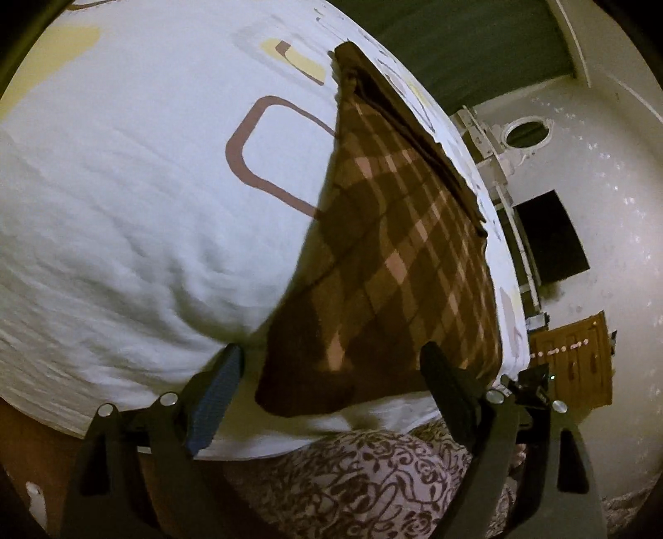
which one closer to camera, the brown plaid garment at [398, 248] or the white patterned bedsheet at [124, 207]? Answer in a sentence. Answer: Between the brown plaid garment at [398, 248] and the white patterned bedsheet at [124, 207], the one closer to the camera is the white patterned bedsheet.
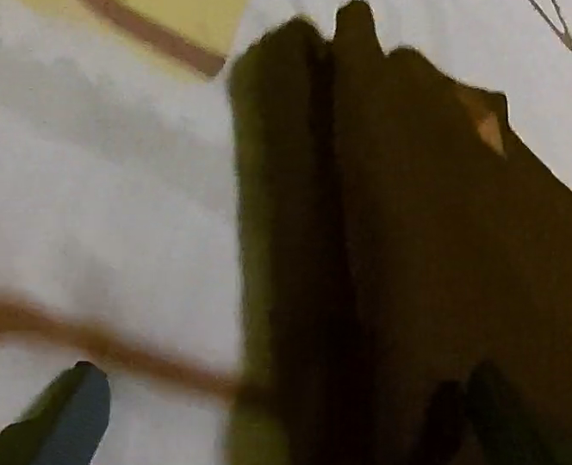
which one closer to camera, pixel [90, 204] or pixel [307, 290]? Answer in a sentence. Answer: Between pixel [90, 204] and pixel [307, 290], the one closer to the camera is pixel [90, 204].
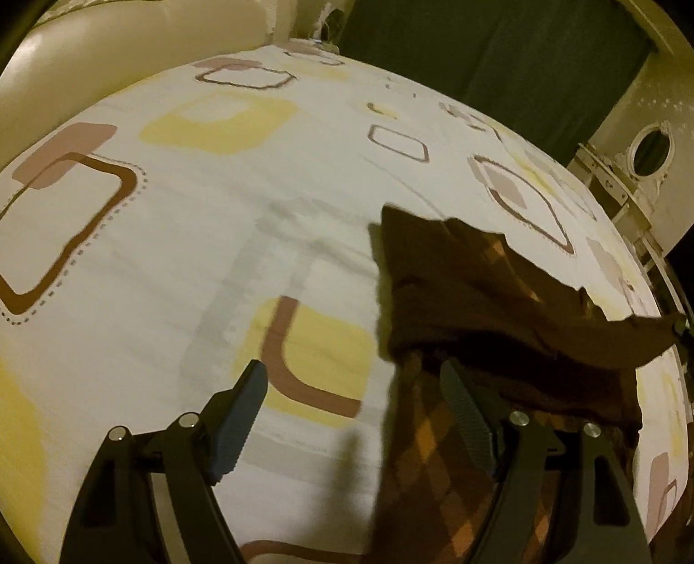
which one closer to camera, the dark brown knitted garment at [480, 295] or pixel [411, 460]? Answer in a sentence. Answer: Between the dark brown knitted garment at [480, 295] and pixel [411, 460], the one closer to the camera is pixel [411, 460].
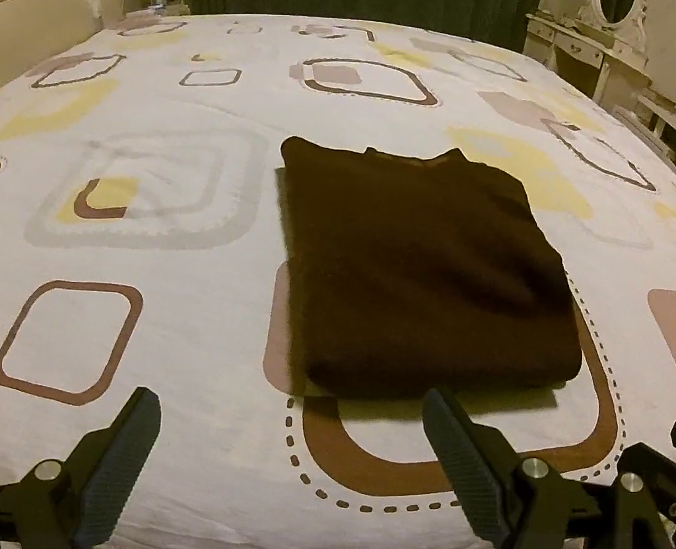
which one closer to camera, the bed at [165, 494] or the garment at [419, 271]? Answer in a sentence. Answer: Between the bed at [165, 494] and the garment at [419, 271], the one closer to the camera is the bed.
